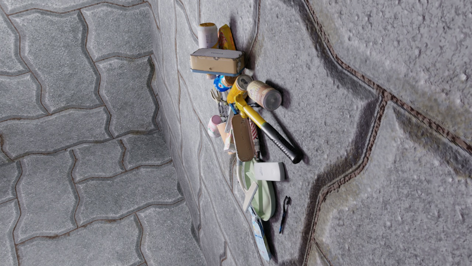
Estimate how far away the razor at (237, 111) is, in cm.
109.9
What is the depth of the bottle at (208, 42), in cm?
117.2
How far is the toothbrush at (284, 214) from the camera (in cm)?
105.3
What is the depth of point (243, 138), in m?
1.08
